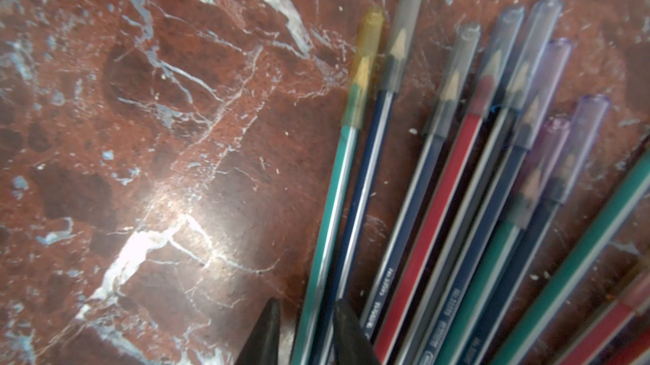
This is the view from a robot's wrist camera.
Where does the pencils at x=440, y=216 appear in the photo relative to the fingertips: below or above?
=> Above.
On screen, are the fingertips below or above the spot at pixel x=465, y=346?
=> Above.
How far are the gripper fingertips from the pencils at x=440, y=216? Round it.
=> ~7 cm.
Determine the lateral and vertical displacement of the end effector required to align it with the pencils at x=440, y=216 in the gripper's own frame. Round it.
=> 6 cm to the right / 3 cm up.
